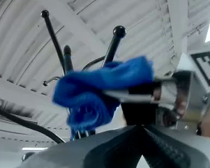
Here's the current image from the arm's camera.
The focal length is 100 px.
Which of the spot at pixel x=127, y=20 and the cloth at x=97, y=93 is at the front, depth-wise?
The cloth at x=97, y=93.
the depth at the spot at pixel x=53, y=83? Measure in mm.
Approximately 2251 mm.
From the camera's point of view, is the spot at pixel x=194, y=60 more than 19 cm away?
No.
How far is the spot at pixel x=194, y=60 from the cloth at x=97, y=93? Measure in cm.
Approximately 13.3 cm.
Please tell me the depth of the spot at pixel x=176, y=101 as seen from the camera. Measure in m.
Approximately 0.107 m.
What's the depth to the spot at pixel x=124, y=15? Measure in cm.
Approximately 150.7 cm.
